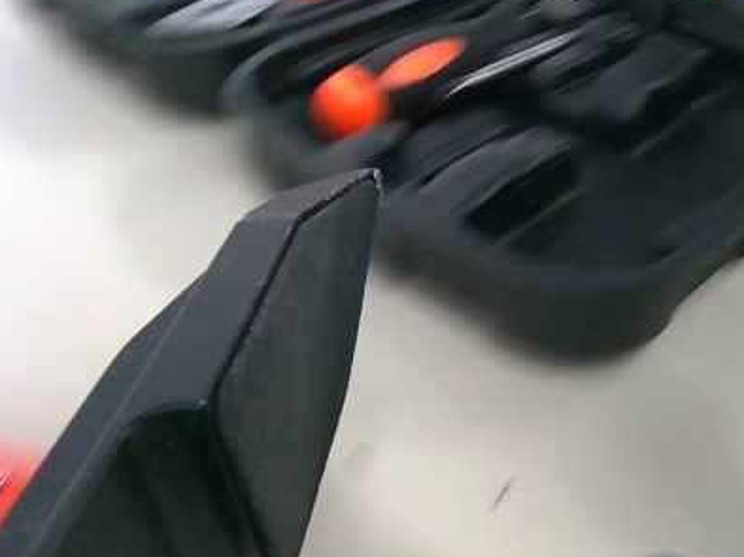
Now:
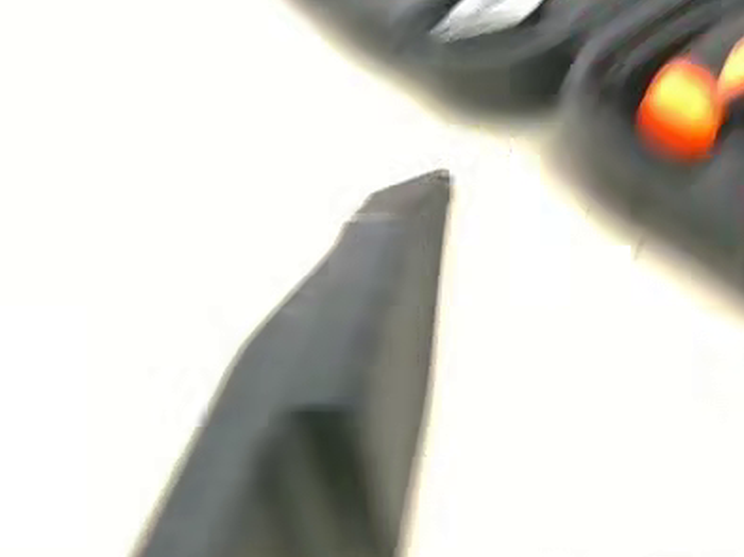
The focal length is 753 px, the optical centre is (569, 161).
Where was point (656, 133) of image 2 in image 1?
[318, 121]
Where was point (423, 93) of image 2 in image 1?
[142, 90]
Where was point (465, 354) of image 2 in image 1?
[94, 295]
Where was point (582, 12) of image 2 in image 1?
[286, 21]
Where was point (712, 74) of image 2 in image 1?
[381, 73]
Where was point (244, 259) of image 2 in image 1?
out of view
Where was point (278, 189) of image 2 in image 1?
out of view
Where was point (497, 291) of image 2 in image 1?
[145, 247]
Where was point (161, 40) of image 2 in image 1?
out of view
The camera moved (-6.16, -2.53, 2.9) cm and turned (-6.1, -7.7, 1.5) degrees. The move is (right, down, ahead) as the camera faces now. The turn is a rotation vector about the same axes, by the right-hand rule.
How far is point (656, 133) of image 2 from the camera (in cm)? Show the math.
In image 1: (318, 121)
Lens distortion: small
With the camera's turn undone = (318, 121) rotated by (6.1, 7.7, -1.5) degrees = (422, 48)
Parallax in x = 422 - 656 = -234 px
Pixels from centre = 422 - 569 = -147 px
Depth = (focal length · move right - pixels from centre · move ahead) / parallax = (753 · (-6.16) - (-147) · 2.9) / (-234) = (-4638.48 - (-426.3)) / (-234) = -4212.18 / (-234) = 18.0 cm
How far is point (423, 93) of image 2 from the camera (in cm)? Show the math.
In image 1: (142, 90)
Lens distortion: small
With the camera's turn undone = (142, 90) rotated by (6.1, 7.7, -1.5) degrees = (259, 25)
Parallax in x = 259 - 423 = -164 px
Pixels from centre = 259 - 569 = -310 px
Depth = (focal length · move right - pixels from centre · move ahead) / parallax = (753 · (-6.16) - (-310) · 2.9) / (-164) = (-4638.48 - (-899)) / (-164) = -3739.48 / (-164) = 22.8 cm
